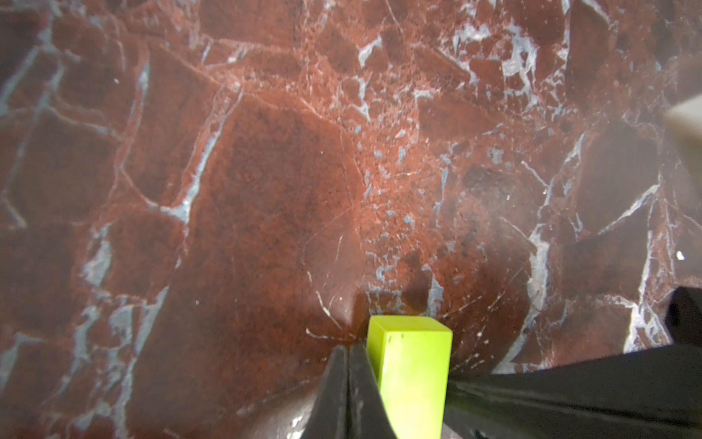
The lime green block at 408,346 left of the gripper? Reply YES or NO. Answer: NO
